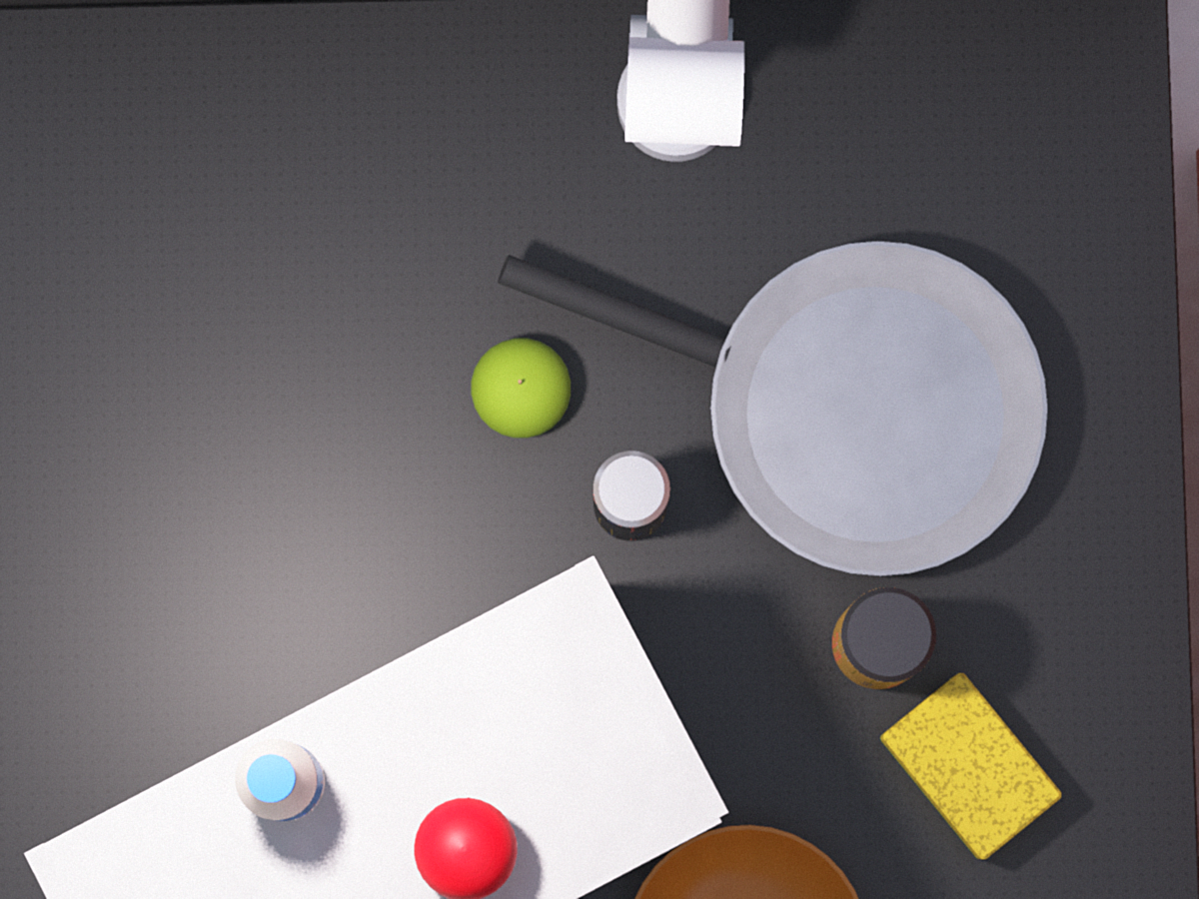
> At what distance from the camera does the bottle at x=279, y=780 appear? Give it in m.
2.60
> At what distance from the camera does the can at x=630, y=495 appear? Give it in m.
2.89
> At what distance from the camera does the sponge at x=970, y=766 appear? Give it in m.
2.97
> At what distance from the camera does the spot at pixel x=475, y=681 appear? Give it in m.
2.73
